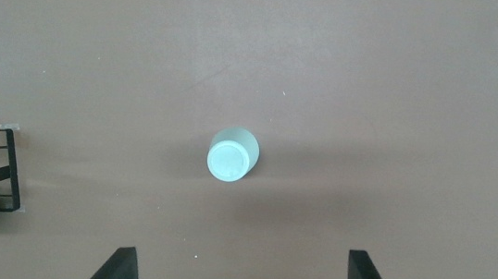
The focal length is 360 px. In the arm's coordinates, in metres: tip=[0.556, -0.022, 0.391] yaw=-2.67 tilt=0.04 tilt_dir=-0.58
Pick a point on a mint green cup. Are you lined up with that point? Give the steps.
Mint green cup: pixel (232, 156)
Where the gripper would land: (266, 145)
Offset right in the image ≈ -0.042 m
Offset up in the image ≈ -0.003 m
Image right, in the arm's axes = (cos(yaw), sin(yaw)) = (cos(-2.67), sin(-2.67)) = (-0.891, -0.454)
Image up, in the arm's axes = (-sin(yaw), cos(yaw)) = (0.454, -0.891)
Move = offset right * image right + offset up * image up = -0.042 * (-0.891, -0.454) + (-0.003) * (0.454, -0.891) = (0.036, 0.022) m
New position = tip + move = (0.556, -0.022) + (0.036, 0.022) = (0.592, 0.000) m
Distance to move = sqrt(0.036^2 + 0.022^2) = 0.042 m
Lined up (within 0.02 m)? 0.042 >= 0.02, so no
